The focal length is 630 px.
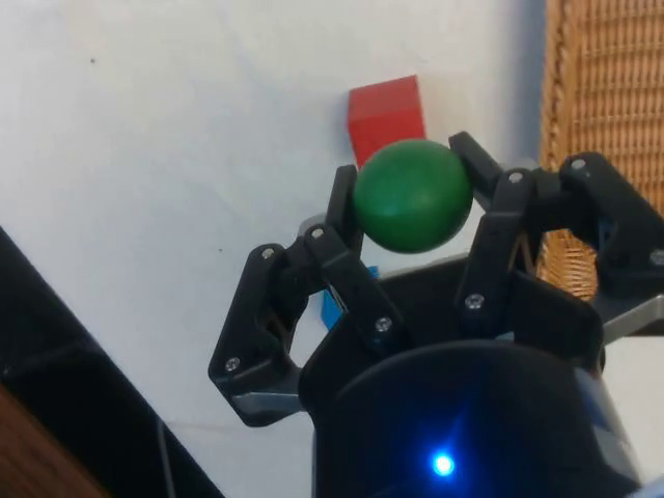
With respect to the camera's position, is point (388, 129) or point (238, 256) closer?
point (388, 129)

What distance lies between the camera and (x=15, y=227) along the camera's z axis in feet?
1.838

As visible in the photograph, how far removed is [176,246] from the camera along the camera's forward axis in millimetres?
562

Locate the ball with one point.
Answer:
(413,195)

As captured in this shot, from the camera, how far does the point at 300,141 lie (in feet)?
1.595

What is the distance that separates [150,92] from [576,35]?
29.5cm

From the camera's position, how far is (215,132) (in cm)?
48.6

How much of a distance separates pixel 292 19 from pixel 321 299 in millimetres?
257

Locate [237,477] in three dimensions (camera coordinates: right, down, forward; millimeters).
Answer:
(-122, 273, 796)

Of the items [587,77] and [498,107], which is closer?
[587,77]

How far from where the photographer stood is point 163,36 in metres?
0.441

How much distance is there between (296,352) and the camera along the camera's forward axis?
2.103ft

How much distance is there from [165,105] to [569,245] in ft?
1.105

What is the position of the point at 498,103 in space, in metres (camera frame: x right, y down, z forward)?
(0.118, -0.113, 0.456)

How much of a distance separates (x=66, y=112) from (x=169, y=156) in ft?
0.264

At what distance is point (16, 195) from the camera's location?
53.8 centimetres

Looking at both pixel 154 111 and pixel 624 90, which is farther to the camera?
pixel 154 111

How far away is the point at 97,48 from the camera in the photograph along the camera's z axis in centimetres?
45.0
